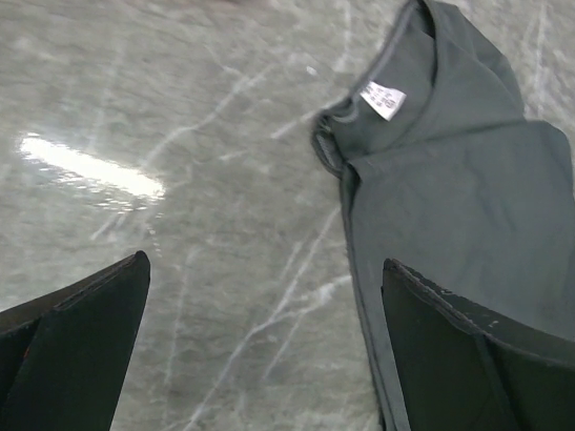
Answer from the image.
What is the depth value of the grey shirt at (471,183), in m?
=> approximately 0.366 meters
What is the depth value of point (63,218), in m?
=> approximately 0.267 meters
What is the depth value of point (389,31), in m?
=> approximately 0.363 meters
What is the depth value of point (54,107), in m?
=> approximately 0.267 meters
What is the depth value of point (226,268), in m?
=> approximately 0.304 meters
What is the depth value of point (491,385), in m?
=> approximately 0.073 meters
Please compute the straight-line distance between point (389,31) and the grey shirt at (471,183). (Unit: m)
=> approximately 0.153 meters
